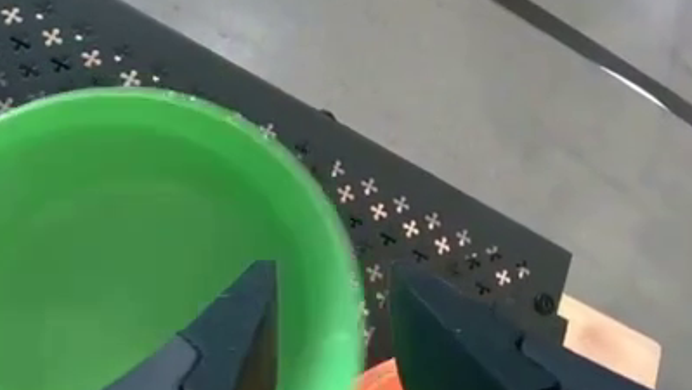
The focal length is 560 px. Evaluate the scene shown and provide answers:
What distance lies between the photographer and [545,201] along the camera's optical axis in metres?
1.574

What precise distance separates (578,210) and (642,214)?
9.11 inches

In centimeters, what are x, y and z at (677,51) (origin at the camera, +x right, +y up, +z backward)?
(105.8, 46.3, -190.8)

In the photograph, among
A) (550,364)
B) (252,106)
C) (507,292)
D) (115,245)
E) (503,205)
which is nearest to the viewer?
(550,364)

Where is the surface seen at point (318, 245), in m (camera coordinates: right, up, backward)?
(-0.009, -0.015, -0.170)

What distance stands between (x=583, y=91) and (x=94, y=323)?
68.94 inches

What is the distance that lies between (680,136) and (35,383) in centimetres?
201.7

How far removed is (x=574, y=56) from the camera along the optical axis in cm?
173.2

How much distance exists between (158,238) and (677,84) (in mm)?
2045

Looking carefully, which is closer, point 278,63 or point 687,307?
point 278,63

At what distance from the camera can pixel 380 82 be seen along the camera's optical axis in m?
1.454

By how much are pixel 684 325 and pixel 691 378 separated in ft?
0.475

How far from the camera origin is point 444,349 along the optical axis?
80mm

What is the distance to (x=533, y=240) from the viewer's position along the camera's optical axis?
0.865ft

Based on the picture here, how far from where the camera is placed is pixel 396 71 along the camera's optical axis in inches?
58.24

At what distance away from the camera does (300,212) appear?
0.564ft

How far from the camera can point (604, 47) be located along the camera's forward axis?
178.8 centimetres

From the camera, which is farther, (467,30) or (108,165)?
(467,30)

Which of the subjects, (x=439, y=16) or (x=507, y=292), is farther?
(x=439, y=16)

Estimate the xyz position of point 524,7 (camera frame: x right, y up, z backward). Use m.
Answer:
(0.518, 0.548, -1.703)

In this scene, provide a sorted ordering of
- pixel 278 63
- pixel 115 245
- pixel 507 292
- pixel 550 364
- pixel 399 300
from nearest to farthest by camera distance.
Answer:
1. pixel 550 364
2. pixel 399 300
3. pixel 115 245
4. pixel 507 292
5. pixel 278 63

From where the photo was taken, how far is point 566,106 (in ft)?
5.499

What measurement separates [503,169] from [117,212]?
56.85 inches
